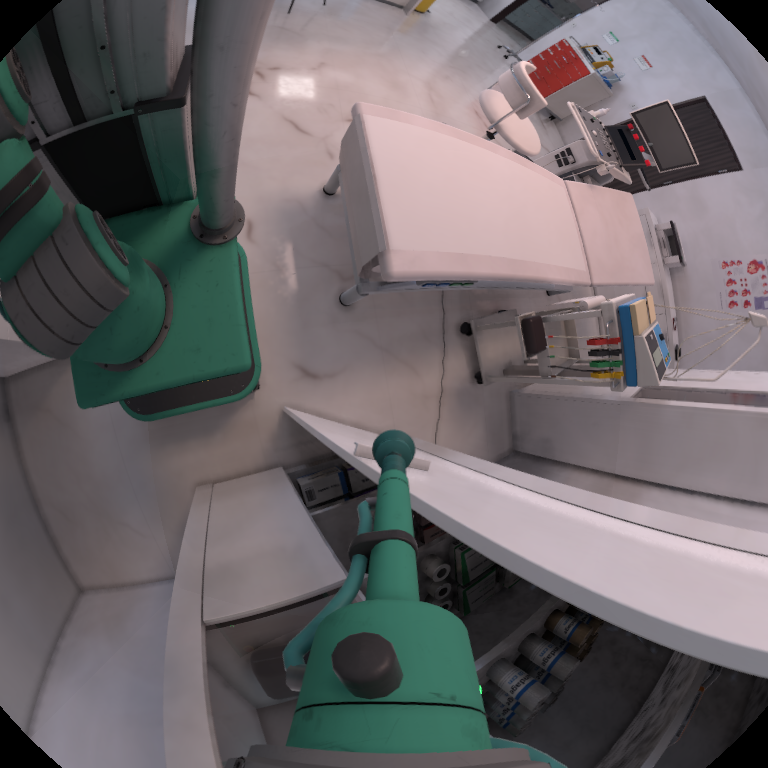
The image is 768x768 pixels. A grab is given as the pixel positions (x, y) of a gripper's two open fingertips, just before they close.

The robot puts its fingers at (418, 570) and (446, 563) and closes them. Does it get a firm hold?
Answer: Yes

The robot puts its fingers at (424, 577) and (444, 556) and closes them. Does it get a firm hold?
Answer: Yes

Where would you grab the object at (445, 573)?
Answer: [[422, 576], [443, 554]]

